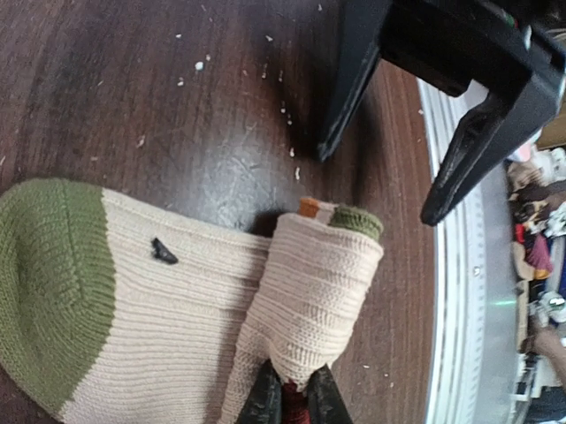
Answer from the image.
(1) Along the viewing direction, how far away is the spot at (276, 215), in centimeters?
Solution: 11.7
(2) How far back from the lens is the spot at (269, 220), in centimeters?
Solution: 11.5
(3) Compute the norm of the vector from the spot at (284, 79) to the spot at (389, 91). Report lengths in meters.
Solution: 0.100
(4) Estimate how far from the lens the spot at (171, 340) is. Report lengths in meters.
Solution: 0.078
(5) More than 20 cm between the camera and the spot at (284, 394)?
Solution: No
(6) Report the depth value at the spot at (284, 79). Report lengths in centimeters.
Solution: 12.9
